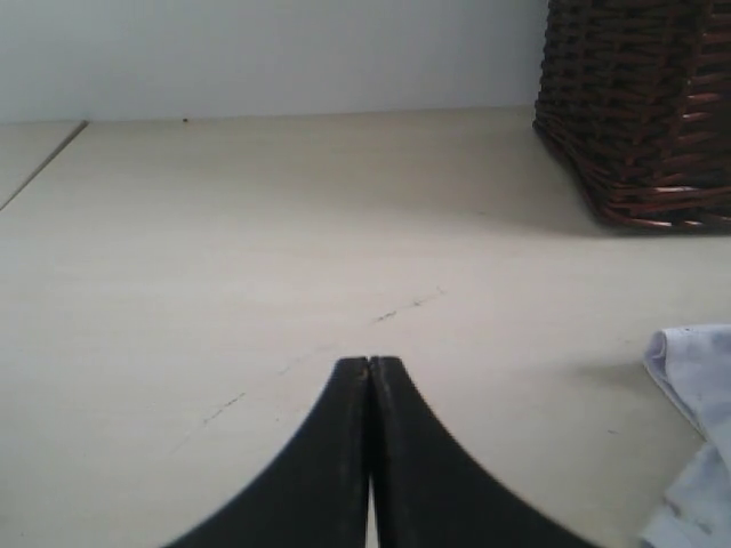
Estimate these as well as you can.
Guess how far the basket seen at (645, 103) is from the lens.
396 mm from the camera.
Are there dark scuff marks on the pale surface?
Yes, there are a few.
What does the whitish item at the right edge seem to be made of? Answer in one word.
Fabric
Given the bare table seen at (229, 228) and the point at (617, 473), return the one closer to the camera.
Looks like the point at (617, 473).
Pick the farther one: the point at (484, 171) or the point at (649, 211).
The point at (484, 171) is the farther one.
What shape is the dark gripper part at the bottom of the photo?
It tapers upward to a narrow, blunt tip, roughly like a triangle.
Please give distance of the bare table seen at (229, 228) from the basket seen at (645, 103).
approx 330 mm
